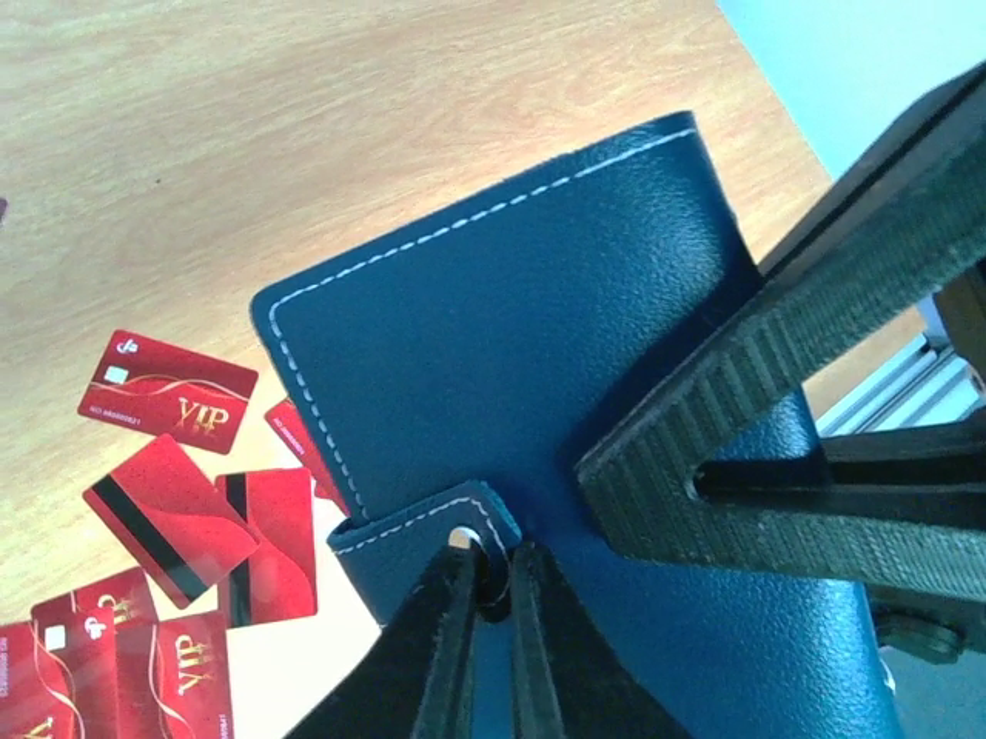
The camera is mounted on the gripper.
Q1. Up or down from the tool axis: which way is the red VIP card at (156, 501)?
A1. down

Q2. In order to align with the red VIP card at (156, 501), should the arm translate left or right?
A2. left

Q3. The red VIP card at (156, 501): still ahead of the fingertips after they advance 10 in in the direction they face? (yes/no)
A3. no

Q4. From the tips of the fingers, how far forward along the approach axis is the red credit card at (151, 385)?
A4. 23.6 cm

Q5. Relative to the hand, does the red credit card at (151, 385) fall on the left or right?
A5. left

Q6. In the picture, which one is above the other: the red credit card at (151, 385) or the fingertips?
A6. the red credit card at (151, 385)

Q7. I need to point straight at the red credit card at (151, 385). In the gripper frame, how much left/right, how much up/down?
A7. left: 20.1 cm, then down: 9.2 cm

